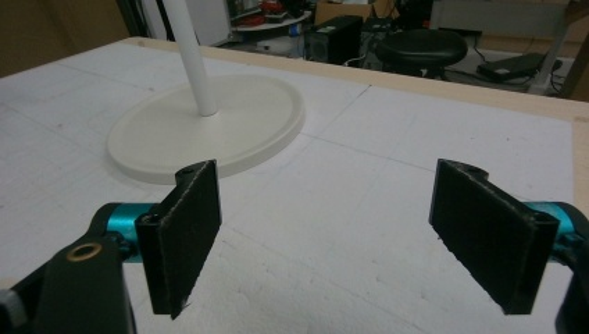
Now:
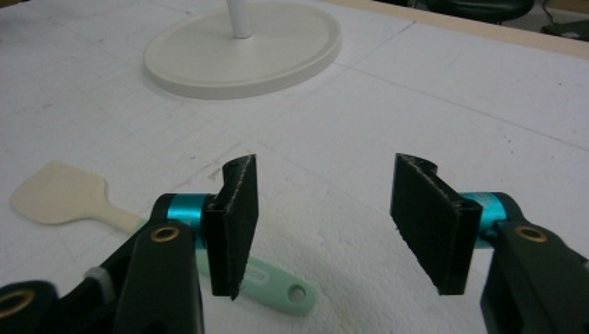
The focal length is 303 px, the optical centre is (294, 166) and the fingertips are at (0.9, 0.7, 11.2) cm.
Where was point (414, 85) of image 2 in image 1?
[380, 151]
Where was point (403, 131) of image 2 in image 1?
[377, 203]
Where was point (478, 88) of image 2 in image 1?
[439, 148]
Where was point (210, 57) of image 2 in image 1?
[176, 139]
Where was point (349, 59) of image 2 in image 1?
[314, 128]
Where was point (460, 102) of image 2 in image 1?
[425, 165]
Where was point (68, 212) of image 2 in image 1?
out of view
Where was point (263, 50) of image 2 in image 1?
[230, 127]
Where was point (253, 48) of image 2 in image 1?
[220, 125]
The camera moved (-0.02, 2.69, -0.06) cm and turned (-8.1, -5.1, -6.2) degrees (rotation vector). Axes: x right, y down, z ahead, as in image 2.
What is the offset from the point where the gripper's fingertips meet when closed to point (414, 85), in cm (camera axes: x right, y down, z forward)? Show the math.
Match in image 1: (380, 151)
Lens distortion: small
With the camera's turn undone = (380, 151) rotated by (8.1, 5.1, 6.2) degrees = (415, 118)
Disparity in y = 118 - 85 = 33 px
Pixels from centre = 118 - 166 = -48 px
Depth = (focal length * move down - pixels from centre * move ahead) / disparity = (303 * 2.69 - (-48) * (-0.06)) / 33 = (815.07 - 2.88) / 33 = 812.19 / 33 = 24.6 cm
Right of the camera = (x - centre x) * depth / focal length = (414 - 294) * 24.6 / 303 = 9.7 cm
Down from the camera = (y - centre y) * depth / focal length = (85 - 166) * 24.6 / 303 = -6.6 cm
Offset = (right, down, depth) - fingertips = (9.7, -6.6, 24.6) - (0.9, 0.7, 11.2) = (8.8, -7.3, 13.4) cm
Between the fingers? no
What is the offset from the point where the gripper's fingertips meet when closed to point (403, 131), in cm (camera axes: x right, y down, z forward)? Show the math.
Match in image 1: (377, 203)
Lens distortion: small
With the camera's turn undone = (377, 203) rotated by (8.1, 5.1, 6.2) degrees = (404, 171)
Disparity in y = 171 - 131 = 40 px
Pixels from centre = 171 - 166 = 5 px
Depth = (focal length * move down - pixels from centre * move ahead) / disparity = (303 * 2.69 - 5 * (-0.06)) / 40 = (815.07 - (-0.3)) / 40 = 815.37 / 40 = 20.4 cm
Right of the camera = (x - centre x) * depth / focal length = (403 - 294) * 20.4 / 303 = 7.3 cm
Down from the camera = (y - centre y) * depth / focal length = (131 - 166) * 20.4 / 303 = -2.4 cm
Offset = (right, down, depth) - fingertips = (7.3, -2.4, 20.4) - (0.9, 0.7, 11.2) = (6.4, -3.1, 9.2) cm
Between the fingers? no
